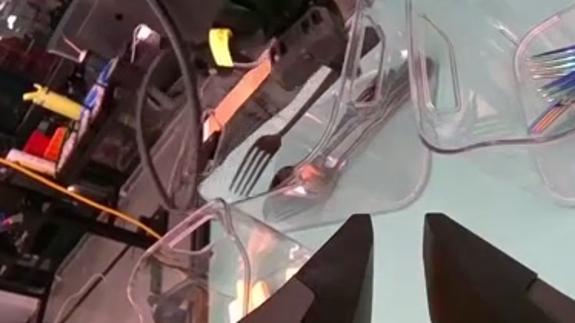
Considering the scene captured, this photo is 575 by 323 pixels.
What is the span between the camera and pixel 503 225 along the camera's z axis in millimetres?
302

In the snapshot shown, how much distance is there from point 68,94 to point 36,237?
677mm

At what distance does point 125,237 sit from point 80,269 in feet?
5.47

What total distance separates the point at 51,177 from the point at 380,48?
204.8cm

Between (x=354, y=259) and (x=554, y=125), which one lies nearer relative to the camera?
(x=354, y=259)

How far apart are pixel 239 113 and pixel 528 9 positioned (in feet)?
1.36

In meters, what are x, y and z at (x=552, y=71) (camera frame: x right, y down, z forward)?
(0.176, -0.059, 0.308)

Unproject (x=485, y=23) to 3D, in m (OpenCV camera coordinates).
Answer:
(0.159, -0.111, 0.380)

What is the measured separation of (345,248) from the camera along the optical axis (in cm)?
8.5

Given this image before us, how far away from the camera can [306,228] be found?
474mm

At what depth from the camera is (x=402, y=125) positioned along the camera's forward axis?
41.7 centimetres

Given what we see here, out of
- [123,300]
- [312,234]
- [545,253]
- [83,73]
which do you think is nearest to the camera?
[545,253]

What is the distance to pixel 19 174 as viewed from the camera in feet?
7.00

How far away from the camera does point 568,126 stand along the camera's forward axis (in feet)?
0.94

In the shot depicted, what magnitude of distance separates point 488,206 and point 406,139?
0.11 metres

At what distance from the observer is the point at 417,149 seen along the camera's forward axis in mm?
390

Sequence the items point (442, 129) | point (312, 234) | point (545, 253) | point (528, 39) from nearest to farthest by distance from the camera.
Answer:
1. point (545, 253)
2. point (528, 39)
3. point (442, 129)
4. point (312, 234)

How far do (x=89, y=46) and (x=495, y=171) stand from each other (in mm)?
2188

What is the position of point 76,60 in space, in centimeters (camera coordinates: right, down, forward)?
(-101.6, -49.3, 254.2)

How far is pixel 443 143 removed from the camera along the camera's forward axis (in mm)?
371

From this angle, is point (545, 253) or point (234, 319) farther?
point (234, 319)

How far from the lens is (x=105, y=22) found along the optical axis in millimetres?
2163

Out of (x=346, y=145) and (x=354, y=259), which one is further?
(x=346, y=145)
